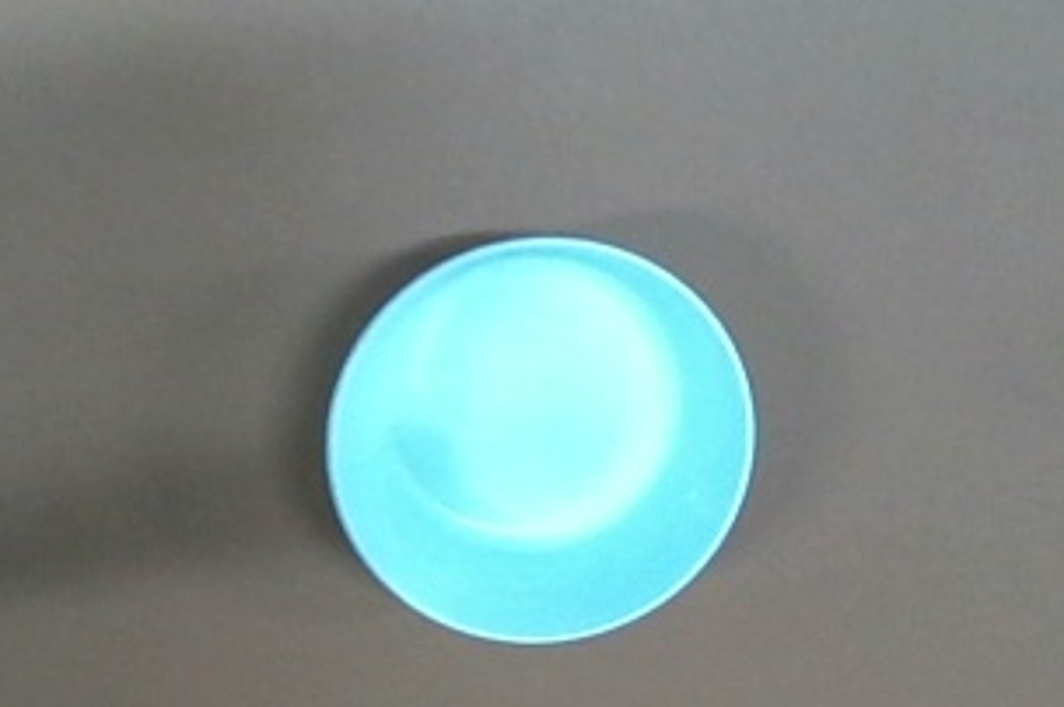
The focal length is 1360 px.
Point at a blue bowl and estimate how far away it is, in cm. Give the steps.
Location: (544, 414)
Endpoints: (330, 441), (754, 441)
Size in the image = 754 - 330 = 424 px
Actual size: about 12.3 cm
Distance from the camera = focal length * actual size / size in the image = 1360 * 12.3 / 424 = 39.5 cm
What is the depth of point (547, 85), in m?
0.382
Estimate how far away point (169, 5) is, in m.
0.369
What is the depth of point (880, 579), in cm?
45.1
